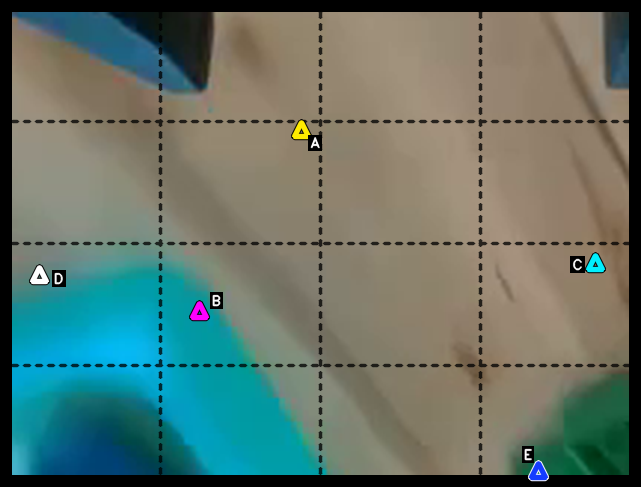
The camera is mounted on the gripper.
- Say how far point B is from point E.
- 14.2cm.
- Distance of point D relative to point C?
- 18.7cm.
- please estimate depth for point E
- 36.5cm.
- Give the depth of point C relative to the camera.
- 32.0cm.
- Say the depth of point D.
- 34.3cm.
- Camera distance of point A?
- 30.0cm.
